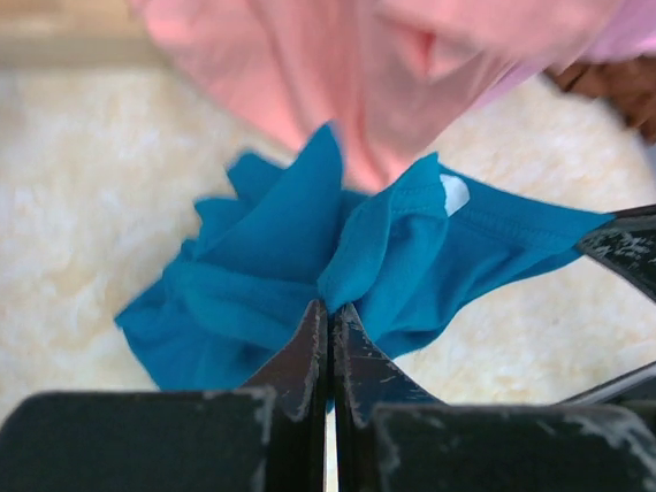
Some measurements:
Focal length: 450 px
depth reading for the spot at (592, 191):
61.7 cm
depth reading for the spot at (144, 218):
40.8 cm
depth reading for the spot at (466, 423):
3.2 cm
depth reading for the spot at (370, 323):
15.4 cm
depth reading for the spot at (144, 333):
34.4 cm
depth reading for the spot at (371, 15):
39.2 cm
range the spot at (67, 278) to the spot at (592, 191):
64.1 cm
